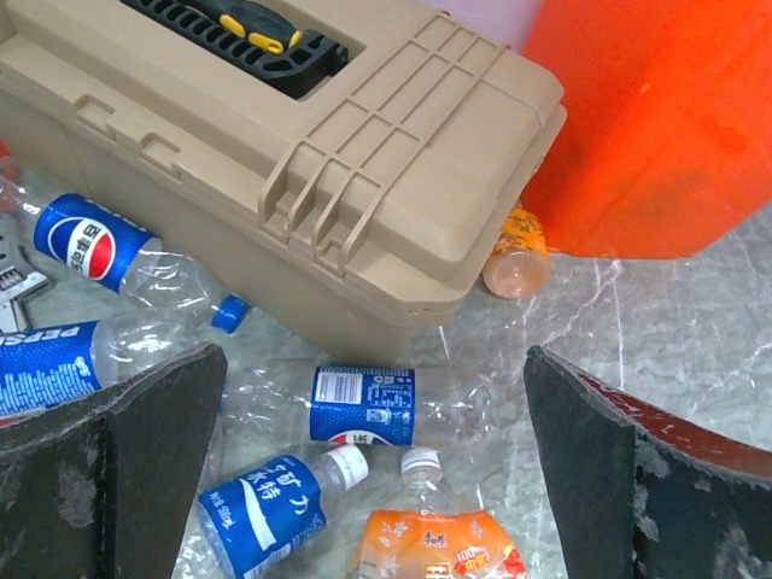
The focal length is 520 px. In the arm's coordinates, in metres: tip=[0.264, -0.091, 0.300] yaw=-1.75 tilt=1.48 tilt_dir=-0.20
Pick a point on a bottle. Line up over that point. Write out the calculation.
Bottle: pixel (85, 235)
Spot straight below the gripper: (300, 514)
Offset right in the picture ≈ -0.189 m
Offset up in the picture ≈ 0.192 m
Picture right, in the arm's axes = (cos(yaw), sin(yaw)) = (cos(-1.75), sin(-1.75)) = (-0.178, -0.984)
Picture up, in the arm's axes = (-sin(yaw), cos(yaw)) = (0.984, -0.178)
Move = offset right * picture right + offset up * picture up = -0.189 * (-0.178, -0.984) + 0.192 * (0.984, -0.178) = (0.223, 0.152) m
Goal = tip + move = (0.264, -0.091) + (0.223, 0.152) = (0.487, 0.061) m
Distance to move = sqrt(0.223^2 + 0.152^2) = 0.270 m
Lined up before moving (within 0.02 m)? 0.270 >= 0.02, so no
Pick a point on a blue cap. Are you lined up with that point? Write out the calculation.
Blue cap: pixel (234, 308)
Spot straight below the gripper: (300, 514)
Offset right in the picture ≈ -0.069 m
Offset up in the picture ≈ 0.164 m
Picture right, in the arm's axes = (cos(yaw), sin(yaw)) = (cos(-1.75), sin(-1.75)) = (-0.178, -0.984)
Picture up, in the arm's axes = (-sin(yaw), cos(yaw)) = (0.984, -0.178)
Move = offset right * picture right + offset up * picture up = -0.069 * (-0.178, -0.984) + 0.164 * (0.984, -0.178) = (0.174, 0.039) m
Goal = tip + move = (0.264, -0.091) + (0.174, 0.039) = (0.438, -0.052) m
Distance to move = sqrt(0.174^2 + 0.039^2) = 0.178 m
Lined up (within 0.02 m)? 0.178 >= 0.02, so no
